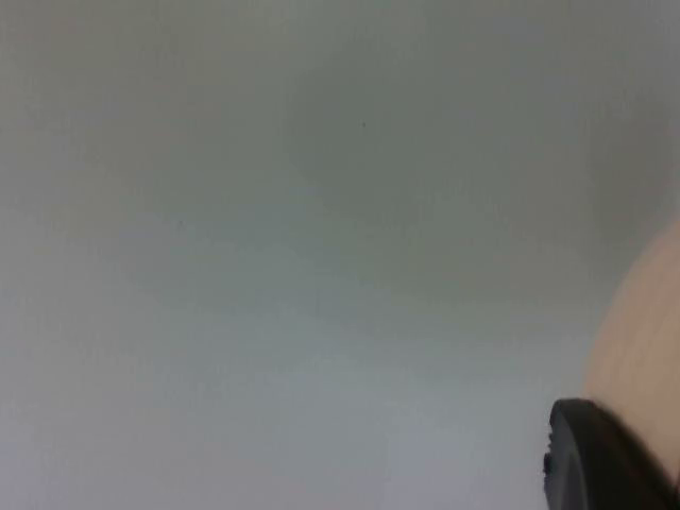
In camera coordinates, pixel (18, 170) has a depth of 212 mm.
In camera coordinates, pixel (408, 173) has a depth of 232 mm.
In camera coordinates, pixel (427, 233) has a depth of 236 mm.
In camera coordinates, pixel (94, 352) has a depth of 223 mm.
In camera coordinates, pixel (390, 245) has a depth of 235 mm.
In camera coordinates, pixel (340, 479) has a depth of 244 mm.
The distance from the camera to pixel (232, 177) is 223 mm.
